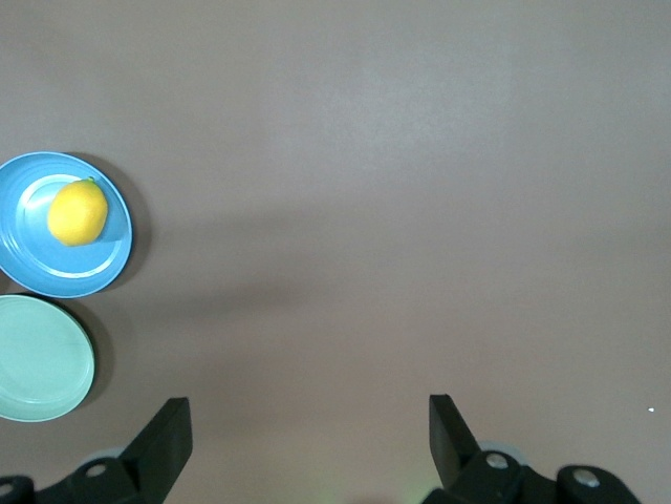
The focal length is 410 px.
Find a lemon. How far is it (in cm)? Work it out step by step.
Location: (78, 210)
Edges: (55, 237), (101, 191)
Apparent size = sqrt((101 - 55)**2 + (237 - 191)**2) = 65 px
Actual size ~ 8.1 cm
Depth = focal length * actual size / apparent size = 410 * 8.1 / 65 = 51.1 cm
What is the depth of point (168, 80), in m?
0.529
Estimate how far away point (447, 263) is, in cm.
59.2
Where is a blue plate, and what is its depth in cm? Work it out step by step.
Location: (49, 268)
Edges: (66, 154), (66, 297)
Apparent size = 297 - 154 = 143 px
Actual size ~ 19.7 cm
Depth = focal length * actual size / apparent size = 410 * 19.7 / 143 = 56.5 cm
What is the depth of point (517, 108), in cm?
54.6
